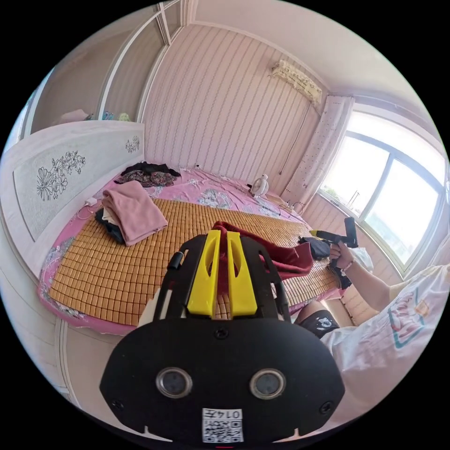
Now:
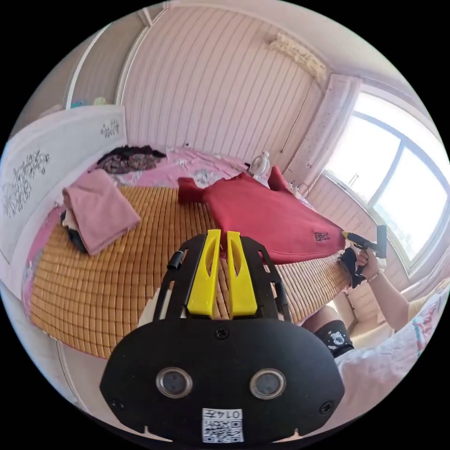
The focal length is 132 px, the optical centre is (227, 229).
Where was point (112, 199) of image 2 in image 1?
[147, 205]
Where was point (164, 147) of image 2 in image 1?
[178, 167]
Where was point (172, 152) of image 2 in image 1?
[185, 171]
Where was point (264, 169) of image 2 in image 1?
[263, 190]
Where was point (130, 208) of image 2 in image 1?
[160, 214]
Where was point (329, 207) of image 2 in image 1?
[323, 223]
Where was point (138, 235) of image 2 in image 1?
[165, 235]
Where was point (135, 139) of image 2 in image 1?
[152, 157]
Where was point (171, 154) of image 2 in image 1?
[185, 174]
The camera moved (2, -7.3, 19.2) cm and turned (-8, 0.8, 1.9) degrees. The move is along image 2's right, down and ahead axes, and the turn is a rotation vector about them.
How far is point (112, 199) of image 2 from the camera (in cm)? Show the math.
Same point in image 1: (147, 205)
Lens distortion: too large to triangulate
Estimated depth ≈ 39.9 cm
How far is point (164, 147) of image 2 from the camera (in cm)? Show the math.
Same point in image 1: (178, 167)
Lens distortion: too large to triangulate
Estimated depth ≈ 139.3 cm
